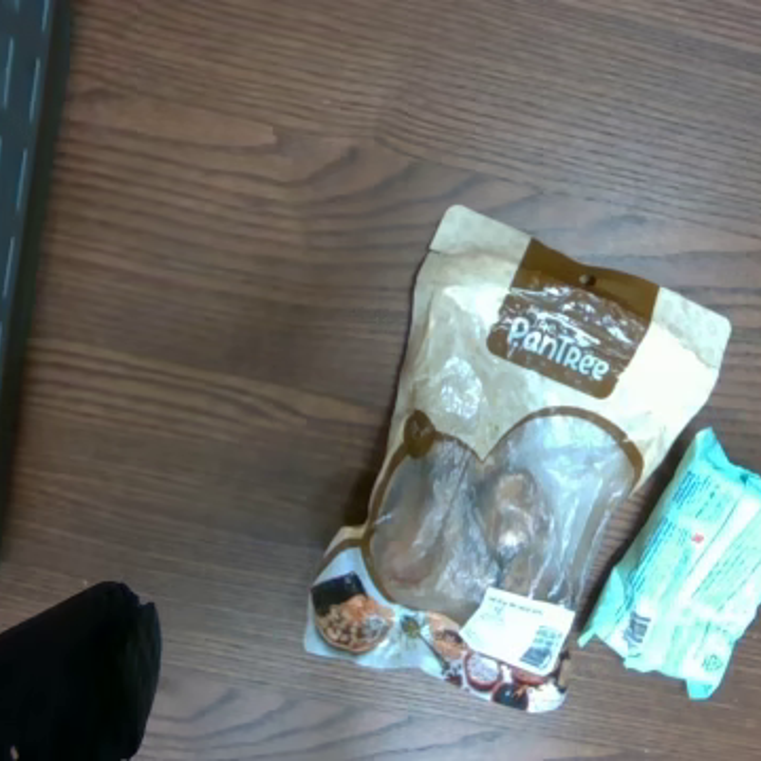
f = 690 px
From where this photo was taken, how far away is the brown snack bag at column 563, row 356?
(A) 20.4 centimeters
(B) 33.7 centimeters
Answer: B
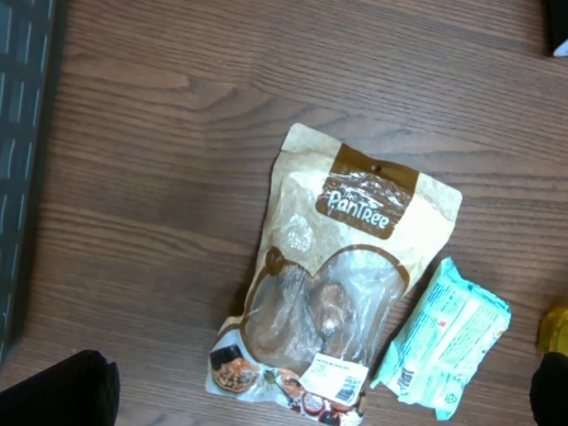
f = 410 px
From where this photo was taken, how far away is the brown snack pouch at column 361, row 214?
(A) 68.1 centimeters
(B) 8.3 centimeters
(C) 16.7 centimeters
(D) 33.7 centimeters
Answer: D
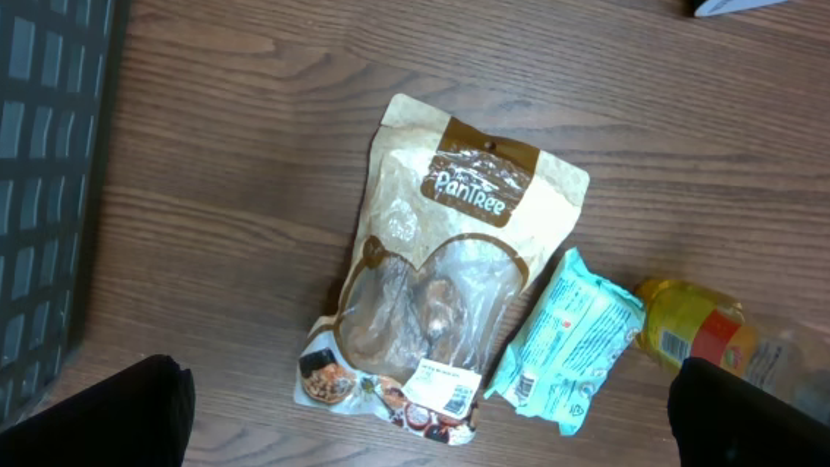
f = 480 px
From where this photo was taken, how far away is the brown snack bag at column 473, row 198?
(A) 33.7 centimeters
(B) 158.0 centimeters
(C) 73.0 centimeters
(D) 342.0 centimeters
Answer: A
